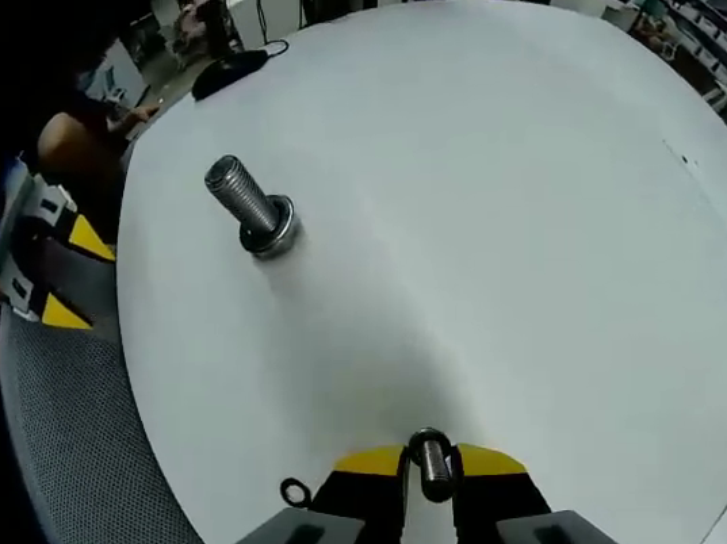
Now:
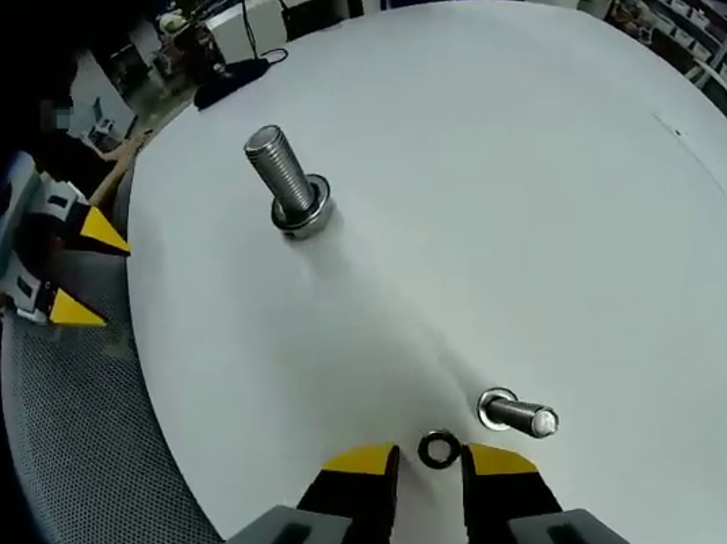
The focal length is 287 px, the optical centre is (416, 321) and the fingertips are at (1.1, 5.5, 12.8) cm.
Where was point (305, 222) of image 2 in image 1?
[269, 245]
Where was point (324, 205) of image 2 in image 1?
[288, 227]
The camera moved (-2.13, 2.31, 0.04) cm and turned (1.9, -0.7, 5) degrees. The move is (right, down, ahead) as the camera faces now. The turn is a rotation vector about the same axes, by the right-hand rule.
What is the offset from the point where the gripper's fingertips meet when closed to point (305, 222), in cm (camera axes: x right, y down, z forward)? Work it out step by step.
Match in image 1: (269, 245)
Lens distortion: noticeable, but triangulation still works here
Corrected for the turn = (269, 245) rotated by (-1.9, 0.7, -5) degrees = (269, 268)
Parallax in y = 268 - 222 = 46 px
Pixels from centre = 268 - 321 = -53 px
Depth = (focal length × move down - pixels from centre × move ahead) / parallax = (287 × 2.31 - (-53) × 0.04) / 46 = (662.97 - (-2.12)) / 46 = 665.09 / 46 = 14.5 cm
Right of the camera ≈ -6.2 cm
Down from the camera ≈ -5.5 cm
From the fingertips = (right, down, depth) - fingertips = (-6.2, -5.5, 14.5) - (1.1, 5.5, 12.8) = (-7.3, -11.0, 1.7) cm
Between the fingers? no
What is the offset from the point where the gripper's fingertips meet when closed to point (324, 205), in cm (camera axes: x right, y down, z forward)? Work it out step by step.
Match in image 1: (288, 227)
Lens distortion: too large to triangulate
Depth ≈ 14.0 cm
Right of the camera ≈ -5.0 cm
Down from the camera ≈ -6.3 cm
From the fingertips = (right, down, depth) - fingertips = (-5.0, -6.3, 14.0) - (1.1, 5.5, 12.8) = (-6.1, -11.8, 1.2) cm
Between the fingers? no
